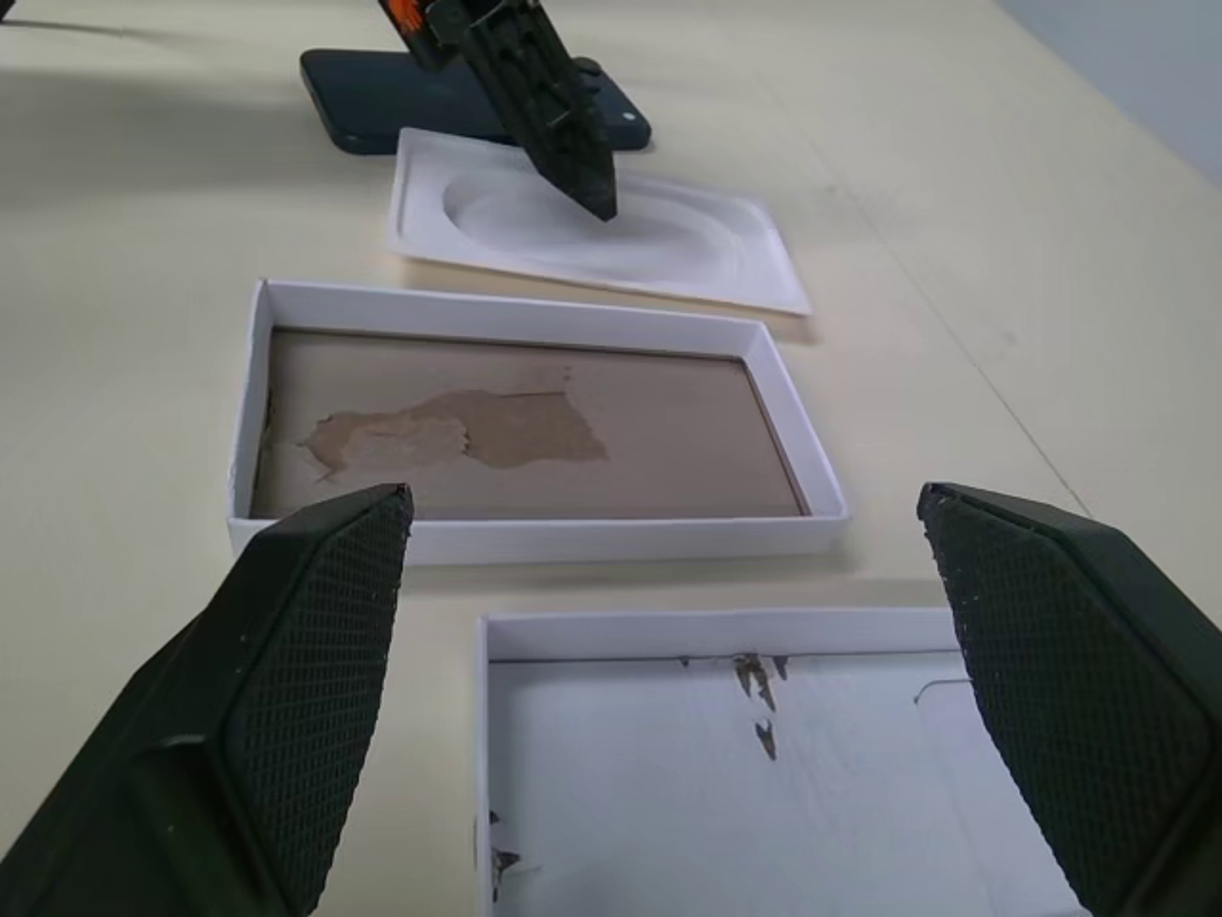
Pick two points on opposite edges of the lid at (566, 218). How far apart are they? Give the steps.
Real span ≈ 17.1 cm
Opposite edges: (394, 190), (788, 254)
Span in the image = √((788 - 394)² + (254 - 190)²) = 399 px
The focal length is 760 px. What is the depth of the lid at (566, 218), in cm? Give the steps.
Depth = focal length × real span / span in the image = 760 × 17.1 / 399 = 32.6 cm
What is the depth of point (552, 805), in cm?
17.0
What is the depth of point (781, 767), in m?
0.19
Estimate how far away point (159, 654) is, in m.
0.06
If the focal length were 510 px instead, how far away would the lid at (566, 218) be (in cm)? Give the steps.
Depth = focal length × real span / span in the image = 510 × 17.1 / 399 = 21.9 cm
